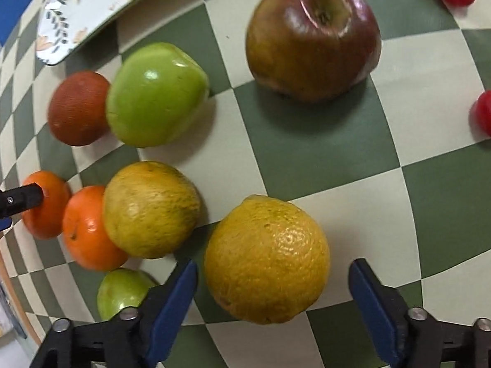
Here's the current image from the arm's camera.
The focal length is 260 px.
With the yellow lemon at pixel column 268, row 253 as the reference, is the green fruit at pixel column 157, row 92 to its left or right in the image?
left
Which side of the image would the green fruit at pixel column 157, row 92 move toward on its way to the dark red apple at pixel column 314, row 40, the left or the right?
right
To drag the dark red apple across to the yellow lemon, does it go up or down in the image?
down
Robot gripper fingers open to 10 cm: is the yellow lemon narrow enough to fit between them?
yep
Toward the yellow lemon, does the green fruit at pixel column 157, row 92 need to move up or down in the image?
down
